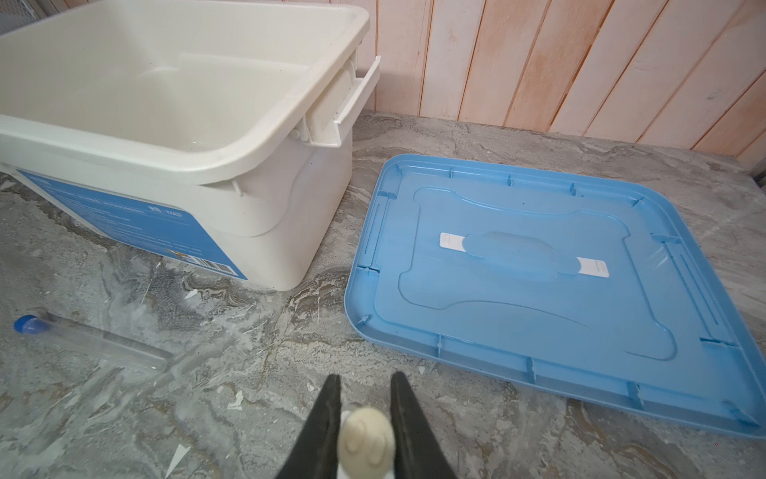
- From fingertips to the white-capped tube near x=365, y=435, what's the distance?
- About 24 mm.
